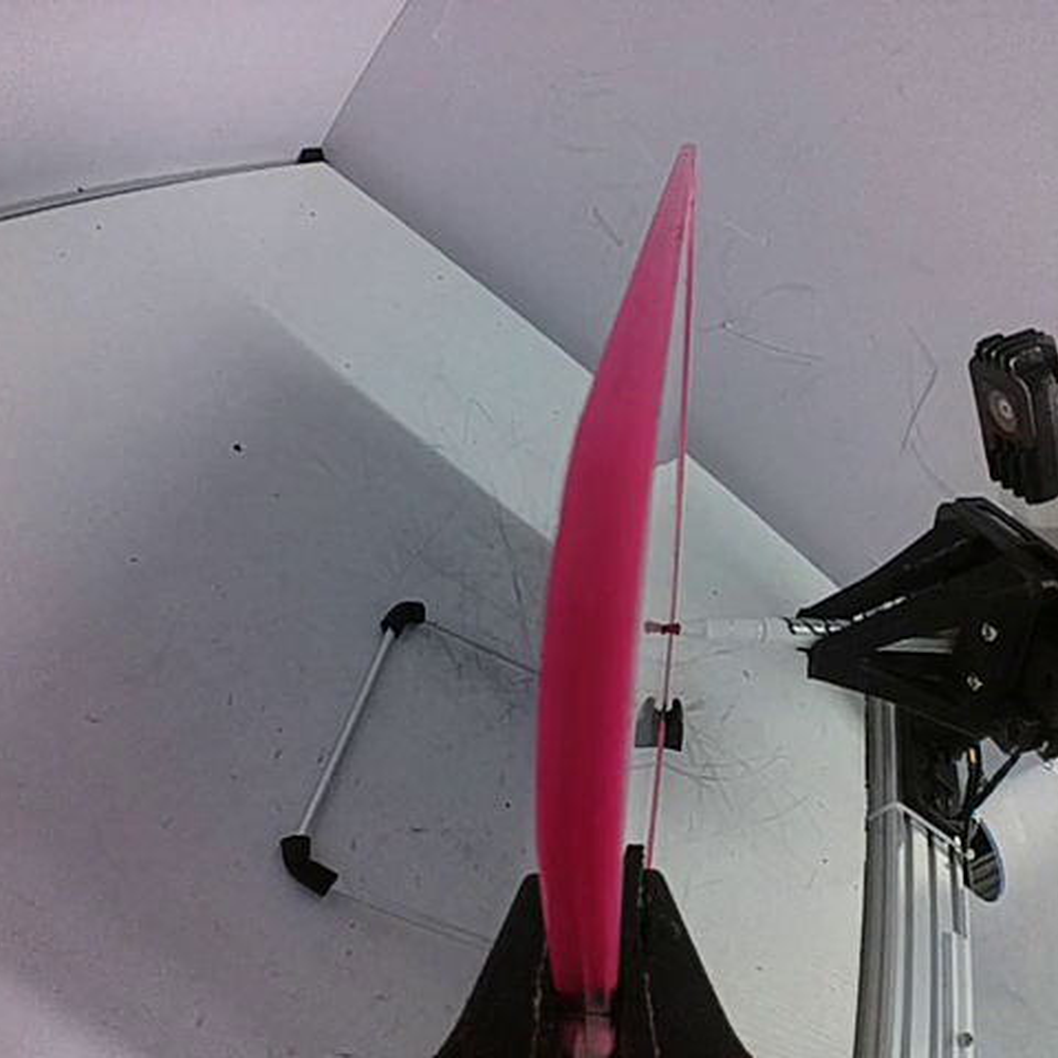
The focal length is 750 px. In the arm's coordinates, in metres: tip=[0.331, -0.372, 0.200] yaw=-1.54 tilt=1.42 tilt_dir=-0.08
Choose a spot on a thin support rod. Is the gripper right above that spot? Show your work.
Thin support rod: at (347, 737)
Going straight down, the gripper lands: below the image
Offset right in the image ≈ -0.001 m
Offset up in the image ≈ 0.143 m
Image right, in the arm's axes = (cos(yaw), sin(yaw)) = (cos(-1.54), sin(-1.54)) = (0.031, -1.000)
Image up, in the arm's axes = (-sin(yaw), cos(yaw)) = (1.000, 0.031)
Move = offset right · image right + offset up · image up = -0.001 · (0.031, -1.000) + 0.143 · (1.000, 0.031) = (0.143, 0.005) m
Goal = tip + move = (0.331, -0.372) + (0.143, 0.005) = (0.474, -0.367) m
Distance to move = √(0.143² + 0.005²) = 0.143 m
Lined up (within 0.02 m)? 0.143 ≥ 0.02, so no
